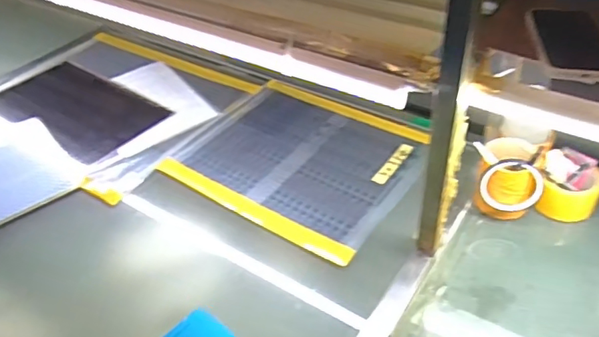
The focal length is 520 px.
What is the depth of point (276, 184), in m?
0.94
